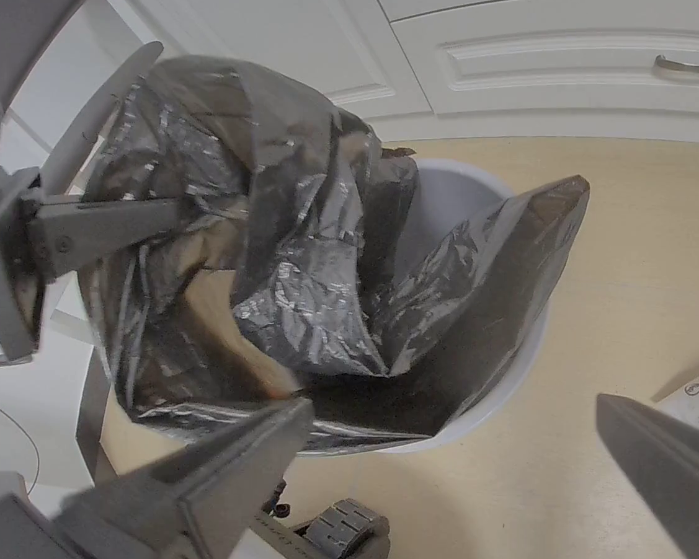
> Depth order question: does the surface at (685, 20) come after the surface at (496, 81) going away from the camera? Reply YES or NO.
NO
> If you measured from the camera, would the surface at (670, 357) or the surface at (511, 516) be closer?
surface at (670, 357)
> Does the surface at (680, 37) appear deeper in the image than the surface at (497, 47)? Reply YES or NO.
NO
> In this picture, how far from the camera is the surface at (554, 435) in inches? Roughly is fine. Number only.
12
